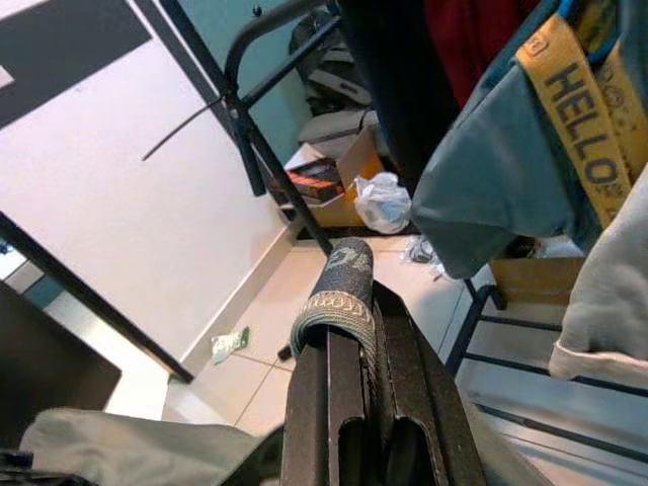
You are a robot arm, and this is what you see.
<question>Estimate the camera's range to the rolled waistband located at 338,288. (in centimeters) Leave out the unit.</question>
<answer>8.8</answer>
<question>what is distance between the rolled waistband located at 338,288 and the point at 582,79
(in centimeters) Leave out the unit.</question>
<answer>24.3</answer>
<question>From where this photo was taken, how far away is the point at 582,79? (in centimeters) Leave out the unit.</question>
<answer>24.5</answer>
